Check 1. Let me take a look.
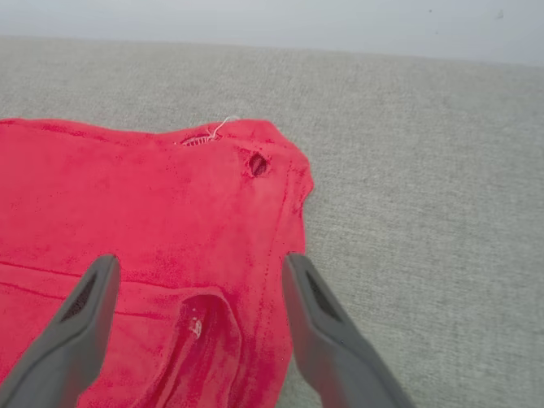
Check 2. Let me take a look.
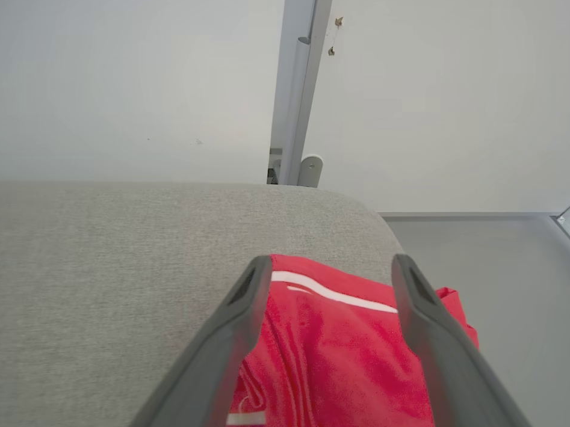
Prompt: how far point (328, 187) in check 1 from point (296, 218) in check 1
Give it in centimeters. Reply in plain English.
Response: The straight-line distance between point (328, 187) in check 1 and point (296, 218) in check 1 is 4cm.

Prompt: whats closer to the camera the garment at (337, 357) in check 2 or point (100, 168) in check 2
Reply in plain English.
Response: Of the two, the garment at (337, 357) in check 2 and point (100, 168) in check 2, the one nearest the camera is the garment at (337, 357) in check 2.

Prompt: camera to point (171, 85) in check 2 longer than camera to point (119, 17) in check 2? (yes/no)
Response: yes

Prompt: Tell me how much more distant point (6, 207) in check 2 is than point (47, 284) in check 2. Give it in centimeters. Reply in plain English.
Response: The range offset of point (6, 207) in check 2 beyond point (47, 284) in check 2 is 5cm.

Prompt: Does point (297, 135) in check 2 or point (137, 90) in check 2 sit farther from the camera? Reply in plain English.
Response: In terms of distance to the camera, between point (297, 135) in check 2 and point (137, 90) in check 2 the larger belongs to point (297, 135) in check 2.

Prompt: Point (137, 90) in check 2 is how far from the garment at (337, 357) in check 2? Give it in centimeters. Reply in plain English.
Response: The distance separating the garment at (337, 357) in check 2 and point (137, 90) in check 2 is roughly 40cm.

